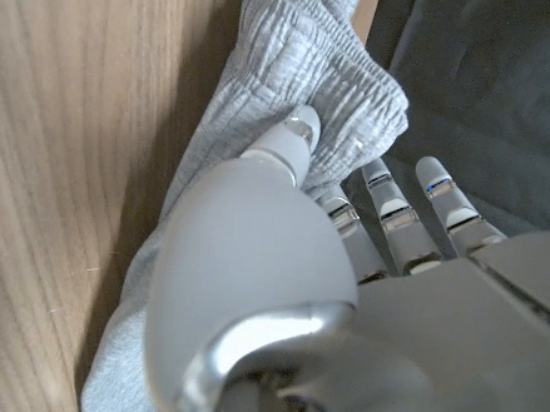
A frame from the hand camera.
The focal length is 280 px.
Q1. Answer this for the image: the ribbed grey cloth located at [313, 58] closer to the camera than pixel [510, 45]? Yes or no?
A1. yes

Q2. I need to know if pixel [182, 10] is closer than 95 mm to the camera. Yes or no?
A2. no

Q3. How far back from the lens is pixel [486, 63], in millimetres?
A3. 378 mm

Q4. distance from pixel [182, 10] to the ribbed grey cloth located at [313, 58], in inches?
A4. 3.5 in

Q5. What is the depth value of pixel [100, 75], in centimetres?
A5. 14.6 cm

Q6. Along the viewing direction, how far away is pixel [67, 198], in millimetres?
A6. 153 mm

